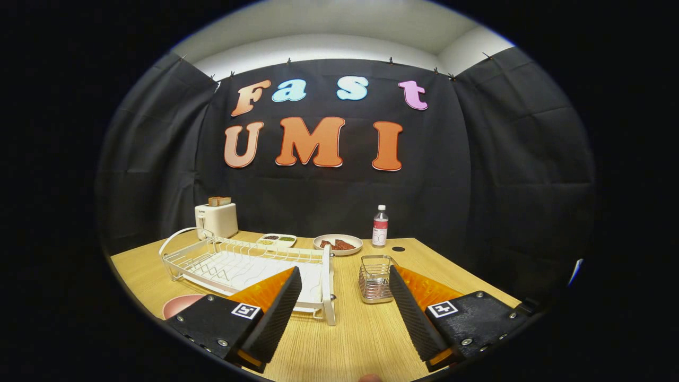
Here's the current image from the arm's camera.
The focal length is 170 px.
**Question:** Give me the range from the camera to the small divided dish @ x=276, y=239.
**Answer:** 26.3 inches

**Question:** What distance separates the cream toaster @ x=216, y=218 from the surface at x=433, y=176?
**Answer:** 41.2 inches

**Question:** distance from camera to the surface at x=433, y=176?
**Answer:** 33.2 inches

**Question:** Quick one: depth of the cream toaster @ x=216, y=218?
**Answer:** 21.2 inches

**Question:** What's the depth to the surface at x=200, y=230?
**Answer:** 20.3 inches

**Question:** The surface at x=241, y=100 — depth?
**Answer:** 32.8 inches

